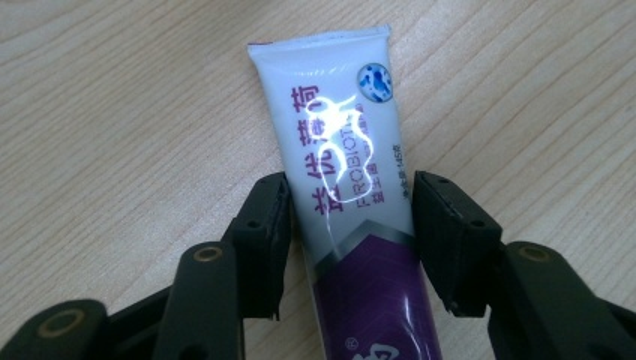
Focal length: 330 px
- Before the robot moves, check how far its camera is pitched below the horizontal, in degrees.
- 89 degrees
